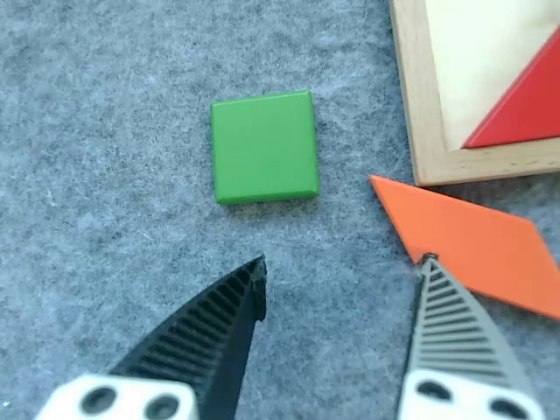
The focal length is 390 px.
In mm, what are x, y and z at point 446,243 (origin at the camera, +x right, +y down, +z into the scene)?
(50, 10, 119)

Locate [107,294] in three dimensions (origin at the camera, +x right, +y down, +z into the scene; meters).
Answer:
(-0.062, 0.031, 0.142)

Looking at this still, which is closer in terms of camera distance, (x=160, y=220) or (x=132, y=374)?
(x=132, y=374)

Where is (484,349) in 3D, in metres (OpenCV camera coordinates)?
(0.046, 0.032, 0.090)

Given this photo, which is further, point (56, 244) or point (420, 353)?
point (56, 244)

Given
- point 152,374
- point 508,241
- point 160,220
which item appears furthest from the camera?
point 160,220

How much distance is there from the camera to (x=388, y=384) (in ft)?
0.413

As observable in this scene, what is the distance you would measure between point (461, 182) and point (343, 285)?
0.049 metres

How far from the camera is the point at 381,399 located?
0.126 meters

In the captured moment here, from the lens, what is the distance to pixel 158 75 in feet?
0.480

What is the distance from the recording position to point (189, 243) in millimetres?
139

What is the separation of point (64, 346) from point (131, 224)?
50 mm

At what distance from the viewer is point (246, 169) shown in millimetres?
129

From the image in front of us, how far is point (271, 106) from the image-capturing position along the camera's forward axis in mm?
130

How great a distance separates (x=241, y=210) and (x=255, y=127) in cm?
2.9

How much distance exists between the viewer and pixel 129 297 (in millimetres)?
140

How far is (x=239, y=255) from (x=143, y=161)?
0.162ft

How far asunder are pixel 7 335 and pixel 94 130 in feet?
0.269

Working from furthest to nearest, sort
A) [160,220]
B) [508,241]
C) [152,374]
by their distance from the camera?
[160,220]
[508,241]
[152,374]

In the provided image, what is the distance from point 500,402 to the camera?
75 mm

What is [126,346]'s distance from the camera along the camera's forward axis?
13.9cm

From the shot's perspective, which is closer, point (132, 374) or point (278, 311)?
point (132, 374)

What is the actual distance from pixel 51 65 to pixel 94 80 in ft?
0.066
